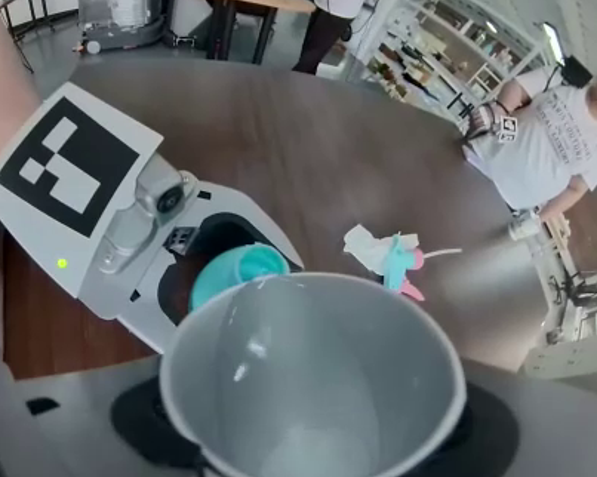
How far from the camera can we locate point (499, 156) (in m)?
0.705

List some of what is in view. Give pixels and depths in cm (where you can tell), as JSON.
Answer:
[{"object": "container", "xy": [233, 271]}, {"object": "grey paper cup", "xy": [311, 387], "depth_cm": 10.3}]

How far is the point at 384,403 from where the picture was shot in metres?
0.087

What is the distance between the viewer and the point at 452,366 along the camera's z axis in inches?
2.40

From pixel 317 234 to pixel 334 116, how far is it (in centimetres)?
29.0

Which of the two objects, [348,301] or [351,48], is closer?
[348,301]

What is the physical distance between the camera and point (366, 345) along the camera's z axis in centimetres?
9.5

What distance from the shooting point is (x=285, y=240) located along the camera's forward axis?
0.183 meters

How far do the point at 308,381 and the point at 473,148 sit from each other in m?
0.994

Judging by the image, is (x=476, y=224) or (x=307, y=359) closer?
(x=307, y=359)

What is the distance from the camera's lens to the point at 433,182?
458mm

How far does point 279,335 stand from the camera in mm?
99

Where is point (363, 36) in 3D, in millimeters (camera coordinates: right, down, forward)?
(931, -2983, 2525)

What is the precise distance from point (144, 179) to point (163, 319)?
0.080m

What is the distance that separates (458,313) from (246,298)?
39.1 centimetres

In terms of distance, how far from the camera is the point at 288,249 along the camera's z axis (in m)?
0.182

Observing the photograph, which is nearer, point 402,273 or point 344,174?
point 402,273

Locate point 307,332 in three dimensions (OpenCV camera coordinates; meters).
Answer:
(0.004, 0.044, 0.100)
